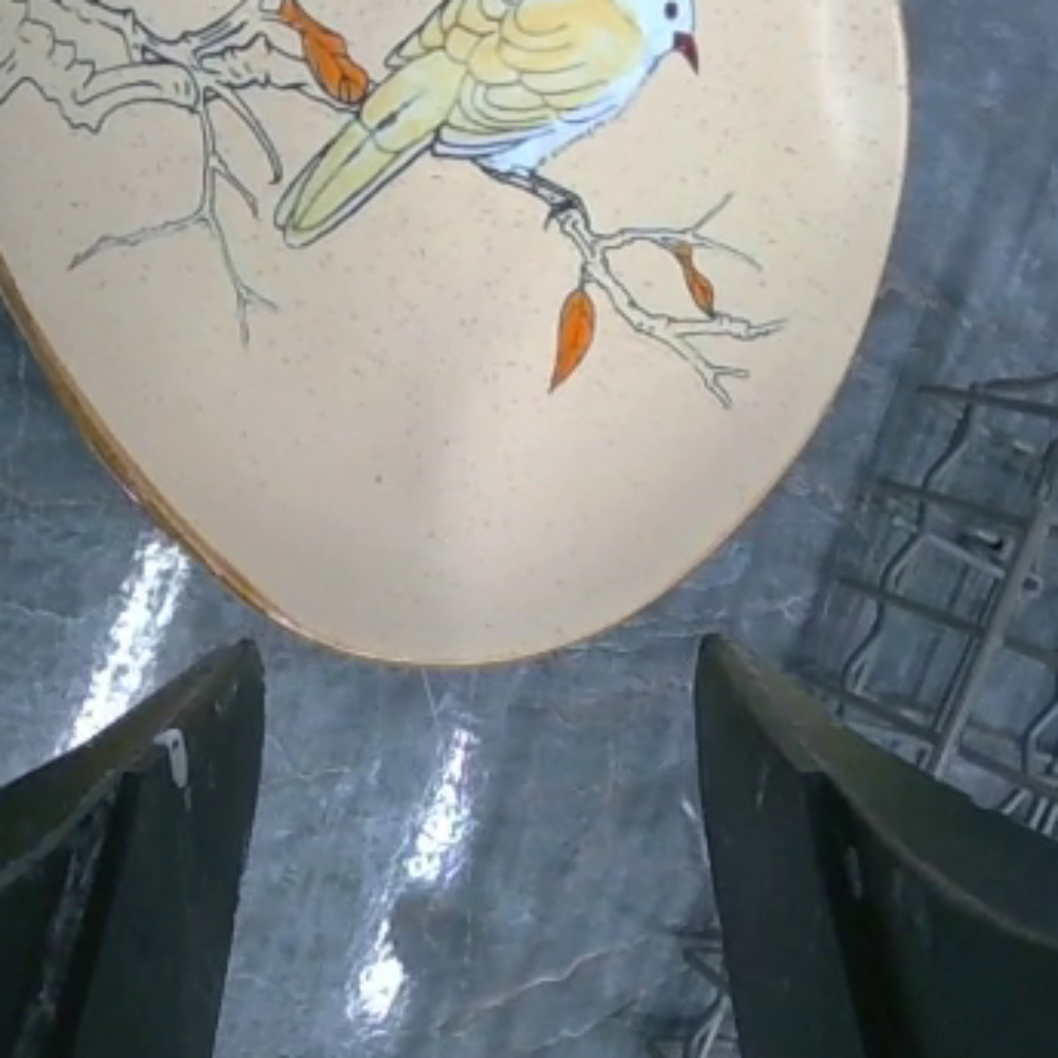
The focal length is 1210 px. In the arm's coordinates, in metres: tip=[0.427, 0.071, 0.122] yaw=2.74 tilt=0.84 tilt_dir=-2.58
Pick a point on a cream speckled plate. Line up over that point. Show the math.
Cream speckled plate: at (429, 136)
Spot straight below the gripper: (261, 550)
Error right in the image ≈ 0.043 m
Error up in the image ≈ 0.071 m
Image right, in the arm's axes = (cos(yaw), sin(yaw)) = (cos(2.74), sin(2.74)) = (-0.920, 0.391)
Image up, in the arm's axes = (-sin(yaw), cos(yaw)) = (-0.391, -0.920)
Move = error right · image right + error up · image up = 0.043 · (-0.920, 0.391) + 0.071 · (-0.391, -0.920) = (-0.067, -0.049) m
New position = tip + move = (0.427, 0.071) + (-0.067, -0.049) = (0.360, 0.022) m
Length of the move = √((-0.067)² + (-0.049)²) = 0.083 m
Lined up to begin with (within 0.02 m)? 0.083 ≥ 0.02, so no
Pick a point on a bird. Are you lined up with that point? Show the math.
Bird: at (539, 50)
Spot straight below the gripper: (261, 550)
Error right in the image ≈ 0.068 m
Error up in the image ≈ 0.089 m
Image right, in the arm's axes = (cos(yaw), sin(yaw)) = (cos(2.74), sin(2.74)) = (-0.920, 0.391)
Image up, in the arm's axes = (-sin(yaw), cos(yaw)) = (-0.391, -0.920)
Move = error right · image right + error up · image up = 0.068 · (-0.920, 0.391) + 0.089 · (-0.391, -0.920) = (-0.097, -0.055) m
New position = tip + move = (0.427, 0.071) + (-0.097, -0.055) = (0.330, 0.016) m
Length of the move = √((-0.097)² + (-0.055)²) = 0.112 m
Lined up (within 0.02 m)? 0.112 ≥ 0.02, so no
